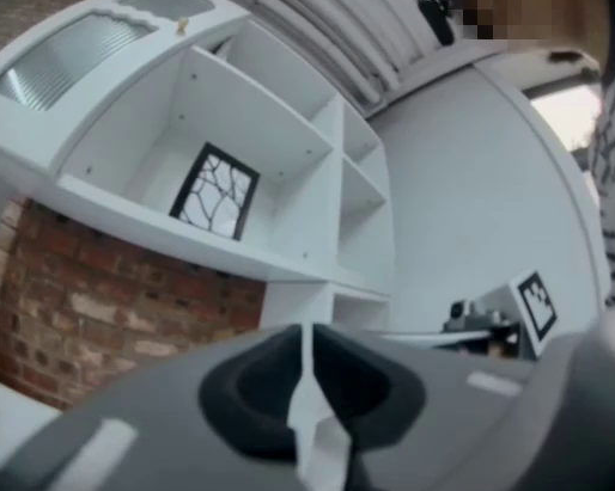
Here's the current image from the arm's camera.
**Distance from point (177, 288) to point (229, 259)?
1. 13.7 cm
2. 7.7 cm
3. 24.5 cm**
3

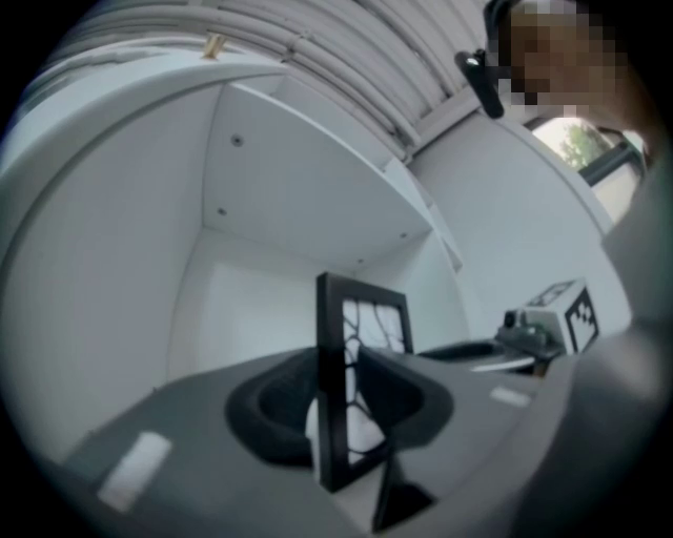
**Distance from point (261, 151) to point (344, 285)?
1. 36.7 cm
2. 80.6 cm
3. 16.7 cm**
3

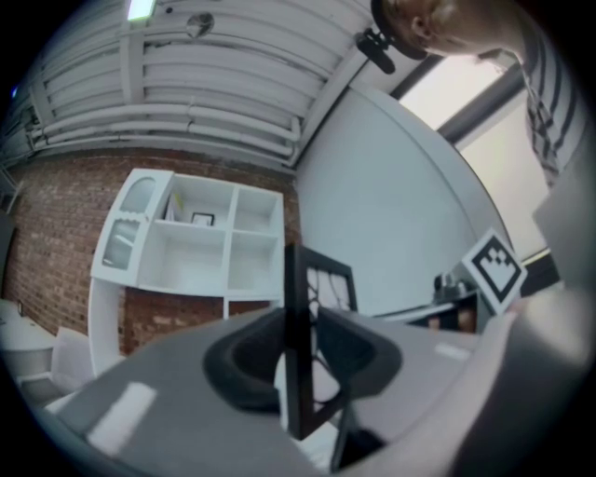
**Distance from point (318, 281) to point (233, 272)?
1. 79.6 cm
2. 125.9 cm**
1

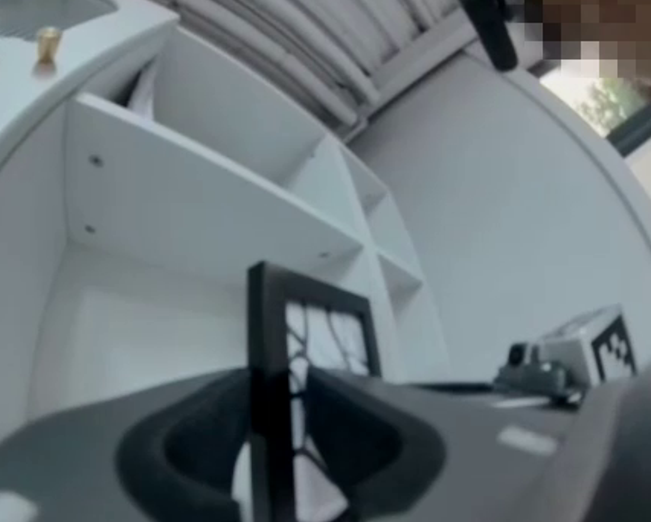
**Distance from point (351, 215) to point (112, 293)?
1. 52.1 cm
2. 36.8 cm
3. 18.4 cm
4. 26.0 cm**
2

